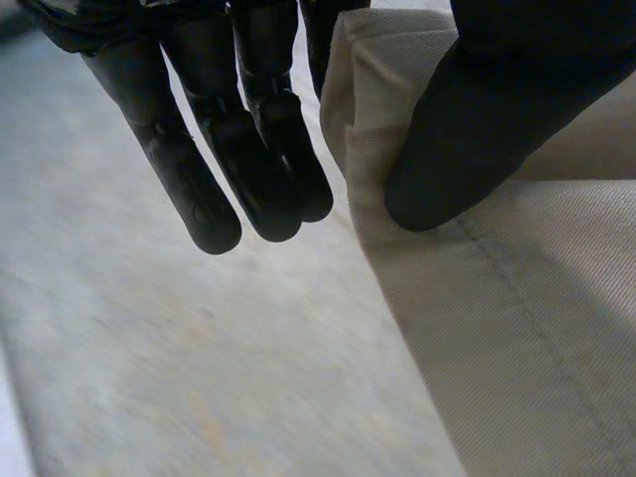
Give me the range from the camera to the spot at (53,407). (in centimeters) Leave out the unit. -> 56.8
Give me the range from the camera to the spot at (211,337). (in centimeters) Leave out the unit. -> 58.6
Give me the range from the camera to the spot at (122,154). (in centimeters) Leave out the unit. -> 80.7
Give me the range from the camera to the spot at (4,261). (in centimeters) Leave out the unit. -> 71.1
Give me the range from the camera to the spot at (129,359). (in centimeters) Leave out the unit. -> 58.8
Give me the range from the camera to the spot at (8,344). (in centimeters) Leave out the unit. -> 62.9
